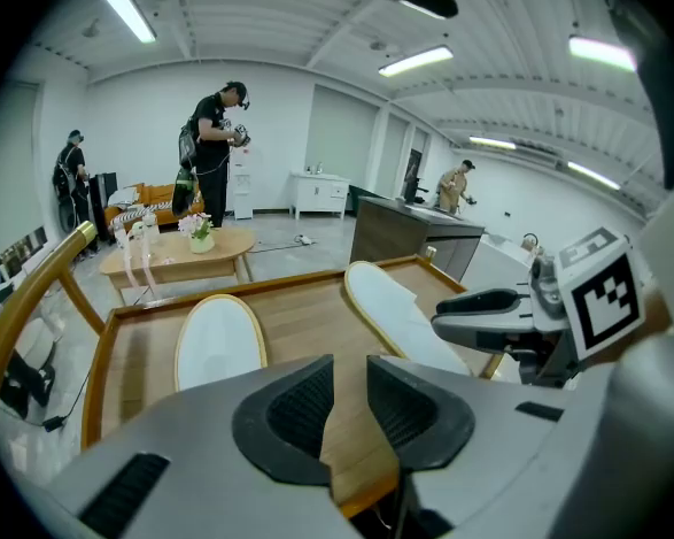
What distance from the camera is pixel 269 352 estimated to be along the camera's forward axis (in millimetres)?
190

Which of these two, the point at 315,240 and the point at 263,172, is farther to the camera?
the point at 263,172

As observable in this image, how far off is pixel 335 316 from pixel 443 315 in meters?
0.148

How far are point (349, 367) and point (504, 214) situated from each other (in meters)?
5.990

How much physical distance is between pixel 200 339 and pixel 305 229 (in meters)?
2.547

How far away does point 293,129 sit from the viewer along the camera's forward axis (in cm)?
252.8

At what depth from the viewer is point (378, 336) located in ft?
0.766

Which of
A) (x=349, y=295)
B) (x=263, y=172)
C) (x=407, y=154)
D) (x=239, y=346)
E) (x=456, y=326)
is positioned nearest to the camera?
(x=456, y=326)

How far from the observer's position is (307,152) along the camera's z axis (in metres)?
2.905

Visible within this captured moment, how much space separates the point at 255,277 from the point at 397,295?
1371mm

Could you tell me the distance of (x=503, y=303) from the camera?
13.8 cm

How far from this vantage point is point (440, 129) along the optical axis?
3.436 meters

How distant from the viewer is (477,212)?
4243mm

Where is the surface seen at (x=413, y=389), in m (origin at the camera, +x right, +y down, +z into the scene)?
(0.036, 0.057, 0.068)

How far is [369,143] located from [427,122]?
1796 millimetres

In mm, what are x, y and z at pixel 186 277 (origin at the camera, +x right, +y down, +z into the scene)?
(-766, 36, 740)

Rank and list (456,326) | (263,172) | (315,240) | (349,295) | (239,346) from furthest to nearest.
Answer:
(263,172) > (315,240) > (349,295) > (239,346) > (456,326)

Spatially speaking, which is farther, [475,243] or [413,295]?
[475,243]

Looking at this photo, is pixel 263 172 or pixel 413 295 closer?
pixel 413 295

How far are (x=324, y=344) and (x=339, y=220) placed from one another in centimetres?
326.2

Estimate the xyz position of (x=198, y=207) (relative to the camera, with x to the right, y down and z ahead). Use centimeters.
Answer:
(-145.3, -64.9, 151.5)

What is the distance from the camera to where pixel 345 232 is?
8.888ft

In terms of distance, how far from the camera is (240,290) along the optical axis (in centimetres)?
24.4
